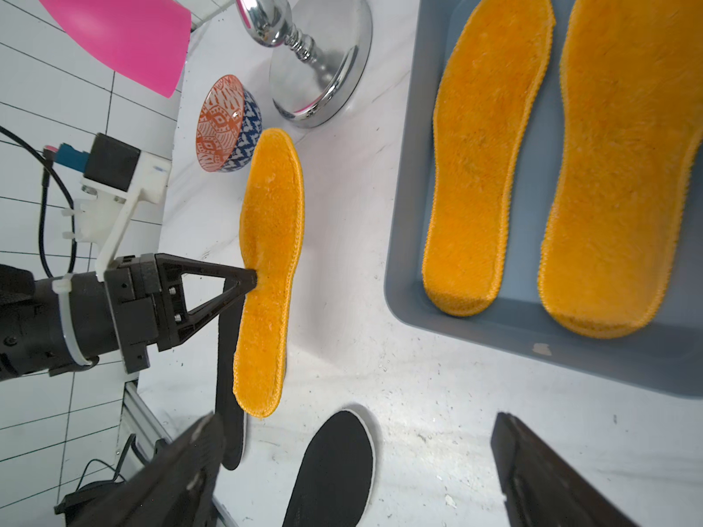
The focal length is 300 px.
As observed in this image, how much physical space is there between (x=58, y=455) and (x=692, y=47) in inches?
39.06

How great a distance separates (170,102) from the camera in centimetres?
66.9

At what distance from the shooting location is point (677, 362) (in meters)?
0.15

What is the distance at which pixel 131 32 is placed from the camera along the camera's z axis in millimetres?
275

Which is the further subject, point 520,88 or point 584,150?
point 520,88

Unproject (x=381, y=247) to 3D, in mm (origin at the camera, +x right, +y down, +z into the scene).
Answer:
(29, -14, 285)

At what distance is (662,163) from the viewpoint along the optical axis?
159 mm

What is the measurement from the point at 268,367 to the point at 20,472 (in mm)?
684

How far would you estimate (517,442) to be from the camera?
85 millimetres

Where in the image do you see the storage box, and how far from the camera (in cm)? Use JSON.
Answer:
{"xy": [633, 365], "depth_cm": 16.1}

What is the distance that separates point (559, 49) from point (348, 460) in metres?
0.35

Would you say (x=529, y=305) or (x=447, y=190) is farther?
(x=447, y=190)

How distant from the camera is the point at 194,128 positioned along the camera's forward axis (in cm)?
56.6

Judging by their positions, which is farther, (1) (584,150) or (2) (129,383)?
(2) (129,383)

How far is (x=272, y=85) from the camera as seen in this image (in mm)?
378

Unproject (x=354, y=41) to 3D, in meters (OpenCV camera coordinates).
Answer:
(0.004, -0.215, 0.307)

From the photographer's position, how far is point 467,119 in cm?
22.7

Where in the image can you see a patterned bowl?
[228, 125]

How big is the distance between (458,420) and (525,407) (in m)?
0.05
